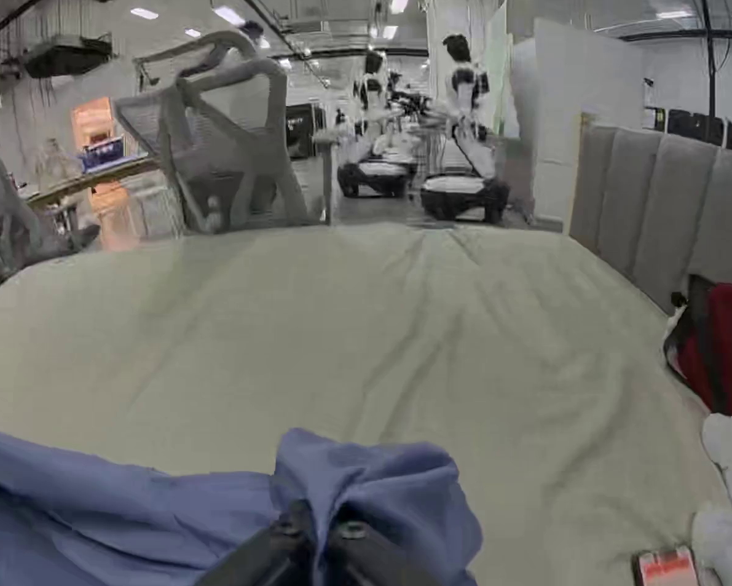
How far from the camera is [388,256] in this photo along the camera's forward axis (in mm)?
759

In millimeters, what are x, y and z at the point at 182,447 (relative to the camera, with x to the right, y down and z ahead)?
(-186, 153, 296)

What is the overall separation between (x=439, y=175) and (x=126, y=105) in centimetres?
253.8

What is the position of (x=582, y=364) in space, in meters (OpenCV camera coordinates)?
(0.300, 0.085, 0.419)

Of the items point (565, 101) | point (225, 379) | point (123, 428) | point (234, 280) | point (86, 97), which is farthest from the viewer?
point (86, 97)

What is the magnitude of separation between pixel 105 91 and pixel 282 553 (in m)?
8.124

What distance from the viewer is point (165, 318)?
0.540m

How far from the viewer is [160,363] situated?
0.423 meters

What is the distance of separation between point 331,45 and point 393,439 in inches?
316.06

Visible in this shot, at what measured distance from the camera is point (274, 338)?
47.9 cm

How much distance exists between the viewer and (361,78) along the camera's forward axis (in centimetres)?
322.1

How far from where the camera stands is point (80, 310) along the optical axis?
0.588m

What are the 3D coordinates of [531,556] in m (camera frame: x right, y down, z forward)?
(0.139, 0.197, 0.203)

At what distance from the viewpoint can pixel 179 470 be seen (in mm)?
270

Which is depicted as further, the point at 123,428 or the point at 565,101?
the point at 565,101

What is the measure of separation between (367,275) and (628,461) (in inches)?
20.55

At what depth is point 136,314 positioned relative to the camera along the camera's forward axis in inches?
21.84

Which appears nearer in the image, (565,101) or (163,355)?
(163,355)

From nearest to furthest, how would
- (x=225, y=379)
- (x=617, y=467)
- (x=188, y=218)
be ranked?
(x=617, y=467), (x=225, y=379), (x=188, y=218)

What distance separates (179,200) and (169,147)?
0.730 ft

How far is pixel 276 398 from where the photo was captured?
0.369 meters

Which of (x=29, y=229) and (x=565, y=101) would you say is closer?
(x=29, y=229)

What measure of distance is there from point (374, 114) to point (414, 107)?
68.4 cm
